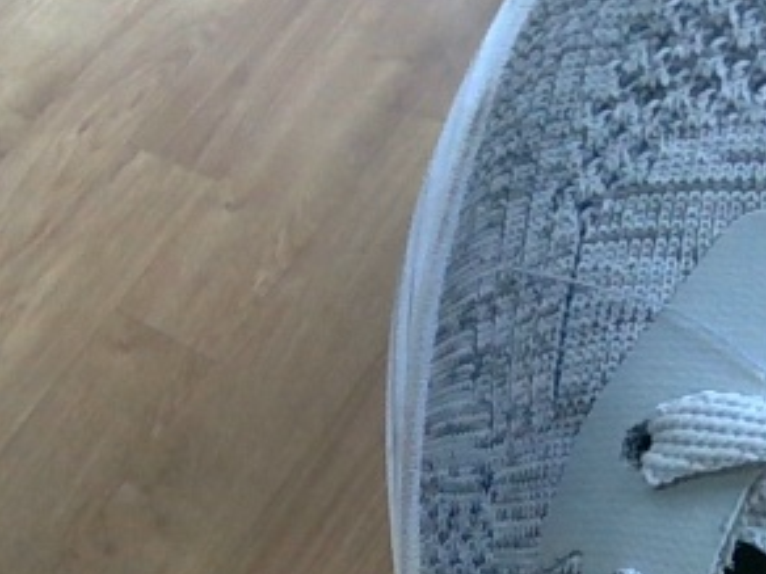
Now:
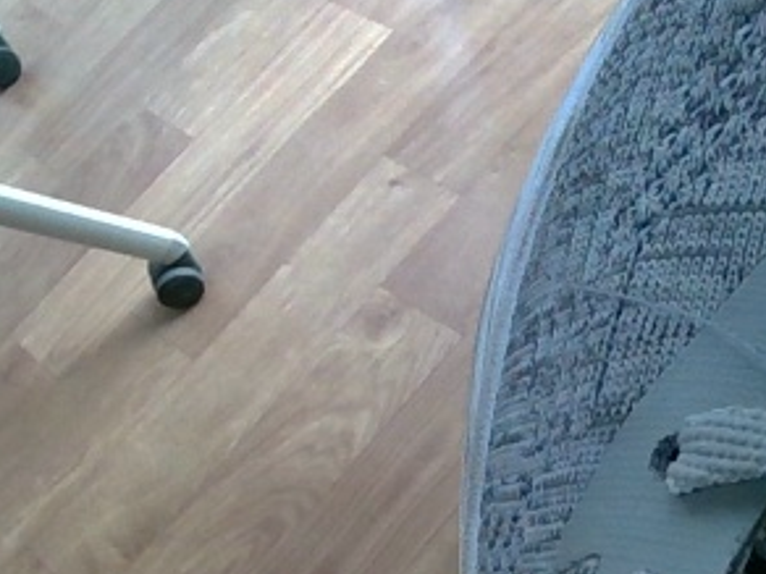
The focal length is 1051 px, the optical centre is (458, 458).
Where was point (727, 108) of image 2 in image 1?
moved
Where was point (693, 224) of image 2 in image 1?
moved
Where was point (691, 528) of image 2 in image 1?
moved
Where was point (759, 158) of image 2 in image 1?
moved
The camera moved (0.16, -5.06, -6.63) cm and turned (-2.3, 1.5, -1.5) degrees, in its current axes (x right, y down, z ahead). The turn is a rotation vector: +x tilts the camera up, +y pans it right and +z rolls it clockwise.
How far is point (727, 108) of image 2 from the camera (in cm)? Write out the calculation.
Same point in image 1: it moved, so can't triangulate
Depth by eye: about 11.2 cm
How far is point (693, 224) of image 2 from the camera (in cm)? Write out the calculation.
Same point in image 1: it moved, so can't triangulate
Depth by eye: about 10.9 cm
